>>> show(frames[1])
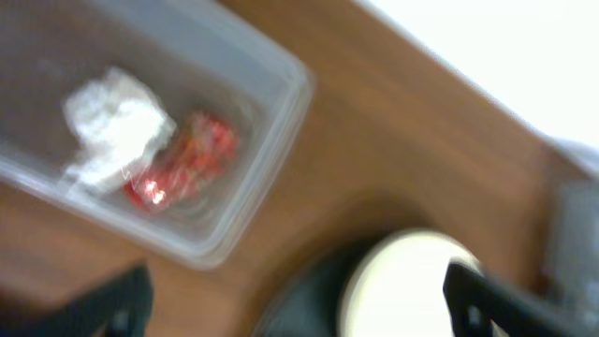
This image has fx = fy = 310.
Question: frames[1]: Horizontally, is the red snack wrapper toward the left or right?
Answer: Left

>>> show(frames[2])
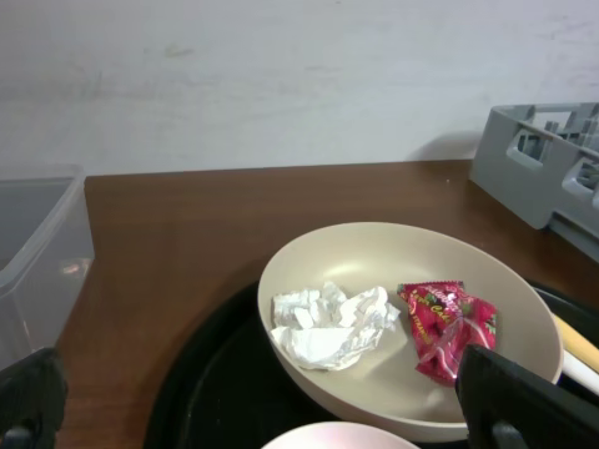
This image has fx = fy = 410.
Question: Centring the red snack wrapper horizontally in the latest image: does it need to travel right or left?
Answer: Left

